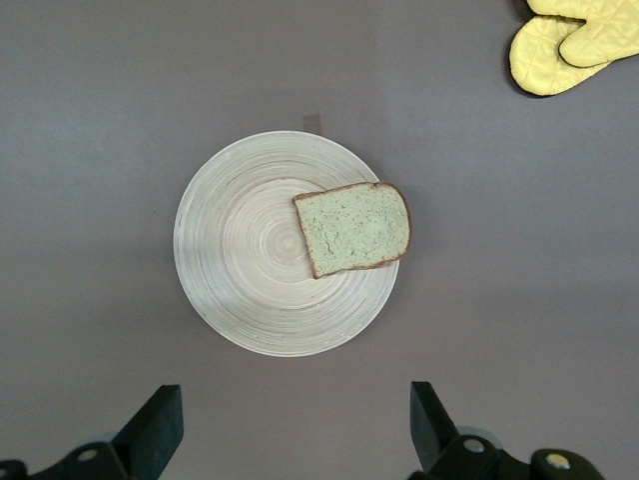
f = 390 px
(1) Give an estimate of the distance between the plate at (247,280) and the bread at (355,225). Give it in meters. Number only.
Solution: 0.17
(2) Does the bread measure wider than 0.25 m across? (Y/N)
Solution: N
